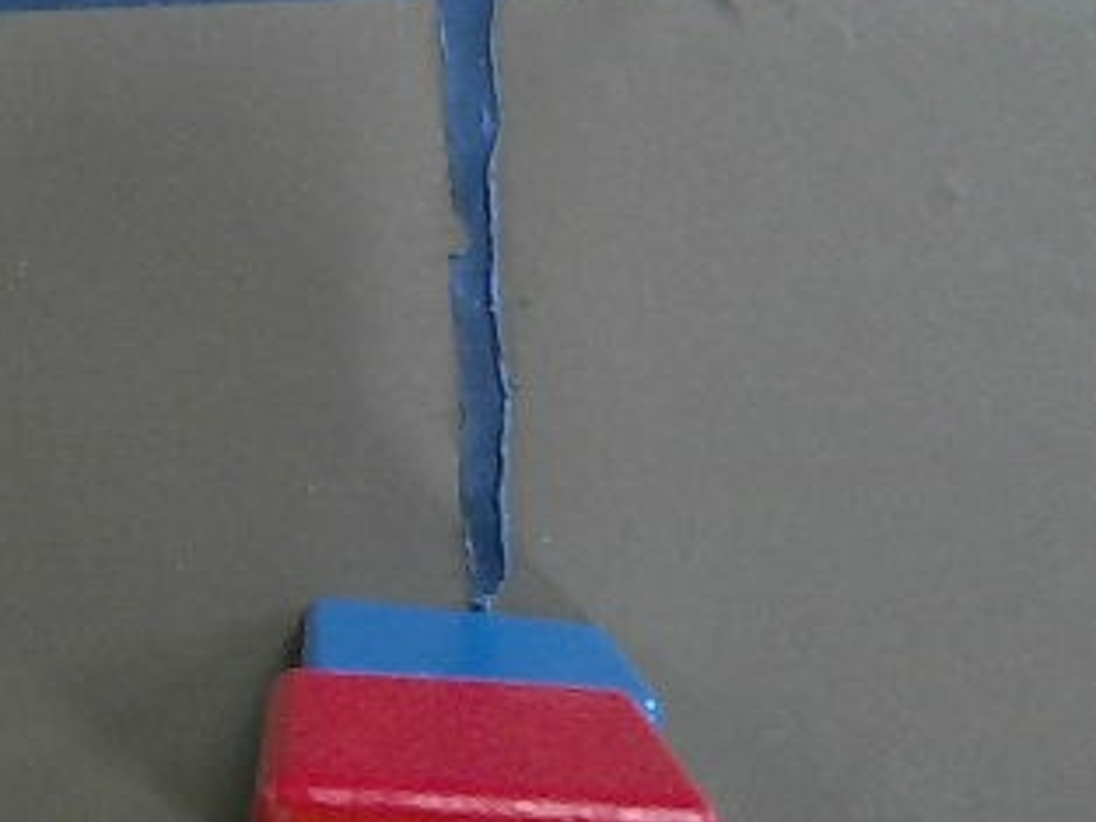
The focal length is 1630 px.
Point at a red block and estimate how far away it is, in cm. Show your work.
Pixel: (365, 753)
Opposite edges: (264, 753), (670, 753)
Size in the image = 670 - 264 = 406 px
Real size ~ 5.1 cm
Depth = focal length * real size / size in the image = 1630 * 5.1 / 406 = 20.5 cm
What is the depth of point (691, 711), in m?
0.274
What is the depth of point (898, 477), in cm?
27.4
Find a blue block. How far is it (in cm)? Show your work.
Pixel: (358, 634)
Opposite edges: (310, 625), (639, 674)
Size in the image = sqrt((639 - 310)**2 + (674 - 625)**2) = 333 px
Real size ~ 5.1 cm
Depth = focal length * real size / size in the image = 1630 * 5.1 / 333 = 25.0 cm
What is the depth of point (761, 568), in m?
0.274
